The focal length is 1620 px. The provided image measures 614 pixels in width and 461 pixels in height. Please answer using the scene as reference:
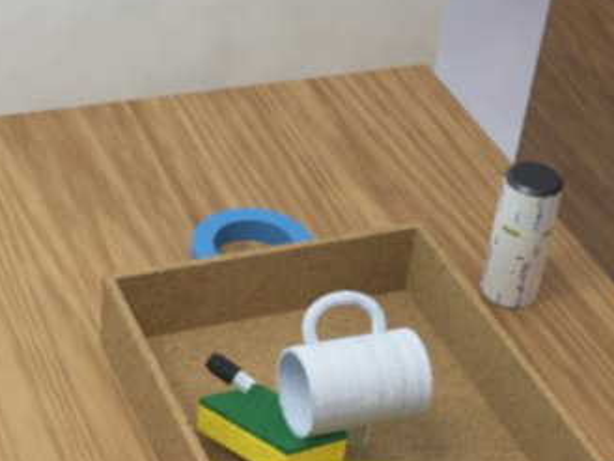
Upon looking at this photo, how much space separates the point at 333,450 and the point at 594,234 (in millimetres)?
712

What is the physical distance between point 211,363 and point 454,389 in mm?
225

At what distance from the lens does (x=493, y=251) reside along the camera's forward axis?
1.475 m

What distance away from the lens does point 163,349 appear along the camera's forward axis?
1395 millimetres

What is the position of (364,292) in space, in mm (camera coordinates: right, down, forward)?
(53, 56, 1480)

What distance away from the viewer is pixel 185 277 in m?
1.382

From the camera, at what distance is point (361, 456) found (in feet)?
4.310

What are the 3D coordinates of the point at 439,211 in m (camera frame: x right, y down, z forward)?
(0.132, -0.019, 1.615)

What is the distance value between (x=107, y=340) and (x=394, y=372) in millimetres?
276

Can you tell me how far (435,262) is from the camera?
56.40 inches

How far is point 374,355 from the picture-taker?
1.234 meters

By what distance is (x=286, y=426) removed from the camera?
1259mm

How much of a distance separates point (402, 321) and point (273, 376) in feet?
0.478

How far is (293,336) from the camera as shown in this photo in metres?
1.428

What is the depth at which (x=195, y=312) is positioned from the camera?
1.410m

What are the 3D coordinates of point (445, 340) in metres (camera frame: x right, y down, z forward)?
(0.123, 0.098, 1.439)
